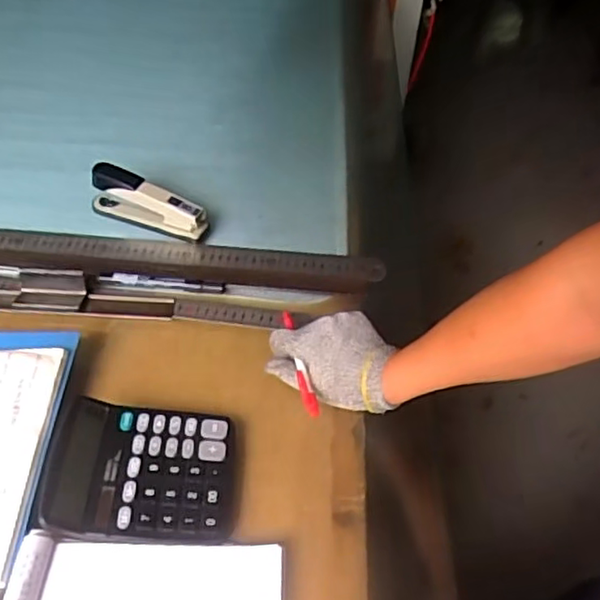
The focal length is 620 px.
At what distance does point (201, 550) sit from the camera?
0.48m

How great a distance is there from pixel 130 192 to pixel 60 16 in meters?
0.60

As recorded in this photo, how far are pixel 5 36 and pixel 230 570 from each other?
3.382 feet

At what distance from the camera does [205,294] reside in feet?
2.25

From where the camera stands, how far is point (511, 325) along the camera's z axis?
42.9cm

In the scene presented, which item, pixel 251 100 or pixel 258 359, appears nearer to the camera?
pixel 258 359

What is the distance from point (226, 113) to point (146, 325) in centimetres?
42.4

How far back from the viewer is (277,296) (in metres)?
0.70

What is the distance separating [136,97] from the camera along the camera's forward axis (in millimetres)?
948

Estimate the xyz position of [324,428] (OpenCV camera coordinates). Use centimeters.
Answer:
(2.3, 12.1, 58.4)

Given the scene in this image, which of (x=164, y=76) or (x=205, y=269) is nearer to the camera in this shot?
(x=205, y=269)

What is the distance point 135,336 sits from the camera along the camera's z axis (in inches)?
25.68

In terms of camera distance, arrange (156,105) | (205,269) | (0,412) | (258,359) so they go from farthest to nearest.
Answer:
(156,105)
(205,269)
(258,359)
(0,412)

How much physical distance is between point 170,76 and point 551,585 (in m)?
1.23

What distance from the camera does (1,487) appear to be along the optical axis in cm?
50.6

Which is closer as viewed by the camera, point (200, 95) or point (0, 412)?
point (0, 412)

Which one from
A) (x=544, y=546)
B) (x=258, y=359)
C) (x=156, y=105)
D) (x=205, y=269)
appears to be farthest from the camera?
(x=544, y=546)

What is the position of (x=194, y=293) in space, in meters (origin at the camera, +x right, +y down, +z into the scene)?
(-0.116, -0.007, 0.683)

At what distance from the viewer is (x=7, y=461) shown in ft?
1.70

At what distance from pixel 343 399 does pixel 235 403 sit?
0.10m

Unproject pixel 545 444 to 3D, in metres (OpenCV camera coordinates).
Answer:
(0.636, 0.375, 1.608)

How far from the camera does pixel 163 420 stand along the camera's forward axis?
549 millimetres

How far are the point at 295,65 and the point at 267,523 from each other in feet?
3.06
